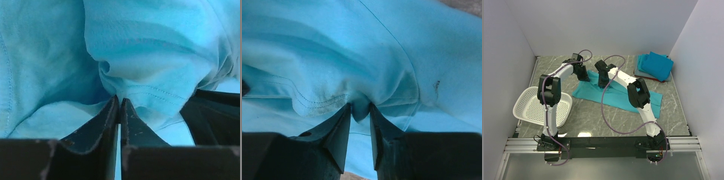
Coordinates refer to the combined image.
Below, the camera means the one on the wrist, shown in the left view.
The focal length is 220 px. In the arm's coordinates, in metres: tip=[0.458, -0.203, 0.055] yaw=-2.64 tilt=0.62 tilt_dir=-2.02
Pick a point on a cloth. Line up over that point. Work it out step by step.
Cloth: pixel (141, 46)
Where the gripper would land: (106, 86)
Offset right in the image ≈ 0.028 m
Offset up in the image ≈ 0.027 m
Image right, in the arm's axes = (cos(yaw), sin(yaw)) = (cos(-2.64), sin(-2.64)) = (-0.877, -0.481)
Image up, in the arm's axes = (-sin(yaw), cos(yaw)) = (0.481, -0.877)
Move = offset right * image right + offset up * image up = 0.028 * (-0.877, -0.481) + 0.027 * (0.481, -0.877) = (-0.012, -0.037) m
New position = tip + move = (0.458, -0.203) + (-0.012, -0.037) = (0.446, -0.240) m
Distance to move = sqrt((-0.012)^2 + (-0.037)^2) = 0.039 m
Already lined up (within 0.02 m)? 0.039 >= 0.02, so no
